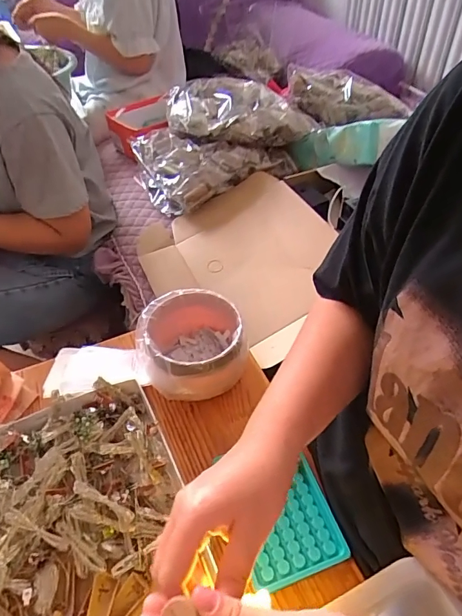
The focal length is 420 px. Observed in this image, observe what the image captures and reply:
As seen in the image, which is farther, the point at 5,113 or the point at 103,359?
the point at 5,113

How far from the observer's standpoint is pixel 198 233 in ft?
2.90

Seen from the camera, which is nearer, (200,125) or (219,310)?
(219,310)

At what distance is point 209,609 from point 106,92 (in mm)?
1484

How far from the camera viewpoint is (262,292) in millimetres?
748

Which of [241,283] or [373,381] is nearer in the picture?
[373,381]

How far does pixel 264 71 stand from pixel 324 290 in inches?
58.47

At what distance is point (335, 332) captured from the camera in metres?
0.39

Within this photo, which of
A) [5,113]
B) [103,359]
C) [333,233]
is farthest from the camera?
[333,233]

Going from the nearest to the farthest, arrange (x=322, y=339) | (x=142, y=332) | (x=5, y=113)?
(x=322, y=339), (x=142, y=332), (x=5, y=113)

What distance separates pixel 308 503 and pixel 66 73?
50.03 inches

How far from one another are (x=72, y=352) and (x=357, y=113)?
0.84 m

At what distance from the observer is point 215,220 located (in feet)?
3.01

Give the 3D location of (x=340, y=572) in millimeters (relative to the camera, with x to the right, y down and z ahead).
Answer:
(102, 247, 394)

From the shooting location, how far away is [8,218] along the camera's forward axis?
78.1cm

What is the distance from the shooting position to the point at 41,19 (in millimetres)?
1236

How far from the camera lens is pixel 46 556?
15.40 inches

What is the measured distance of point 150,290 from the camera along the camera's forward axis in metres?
0.80

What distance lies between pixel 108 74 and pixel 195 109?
53.6cm

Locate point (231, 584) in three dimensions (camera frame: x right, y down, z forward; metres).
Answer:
(0.000, 0.171, 0.261)

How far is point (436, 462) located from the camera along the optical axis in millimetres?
276

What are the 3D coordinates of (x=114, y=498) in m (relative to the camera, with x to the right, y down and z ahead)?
(-0.113, 0.184, 0.407)

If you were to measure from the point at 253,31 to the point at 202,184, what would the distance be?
1.26 m
